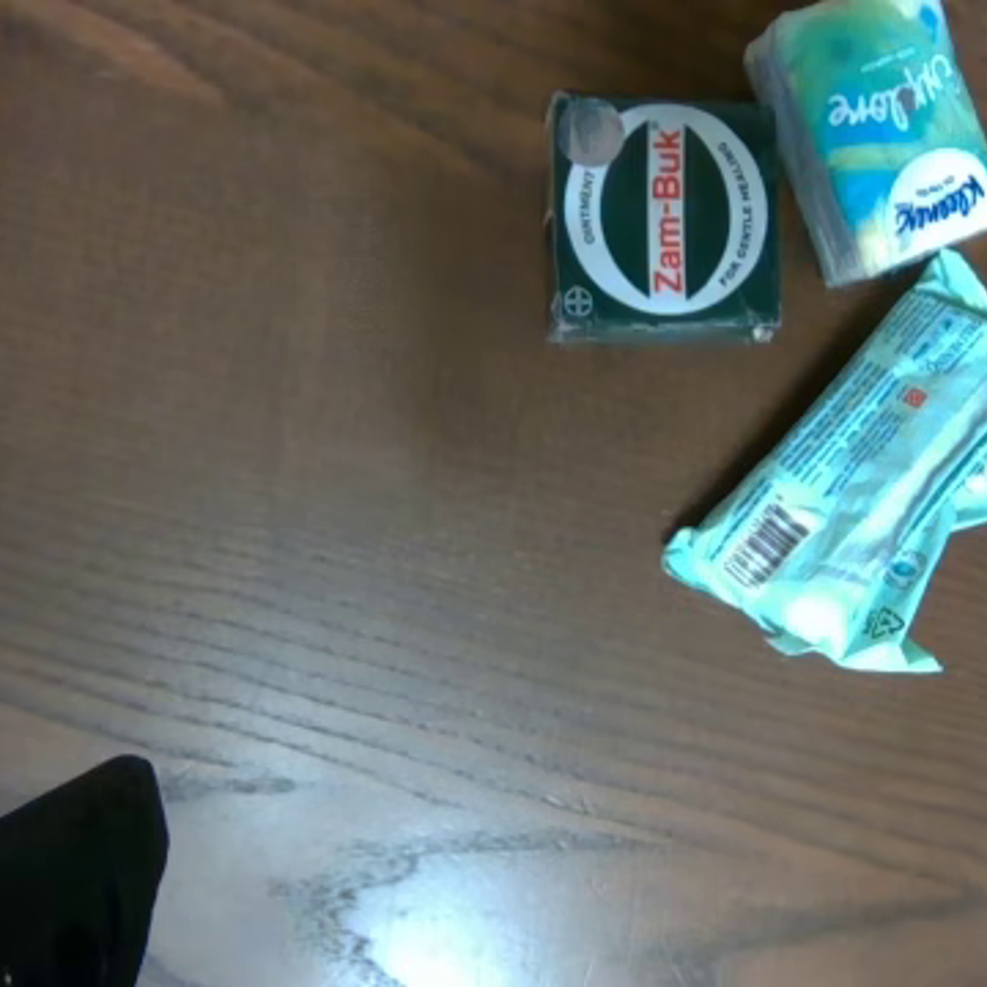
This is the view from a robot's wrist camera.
If a crop box centered on the barcode were slid until it was centered on the teal wrapper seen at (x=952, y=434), would it slide left or right? Answer: Right.
Is it wrong to say that the teal wrapper sits left of the barcode from the camera's point of view? Answer: Yes.
Panning which way, right or left, would carry the small box seen at (x=667, y=165) out of view before it ever reaches the centre? Answer: Left.
If you stood in front of the camera looking at it, would the small box seen at (x=667, y=165) be on your right? Answer: No.
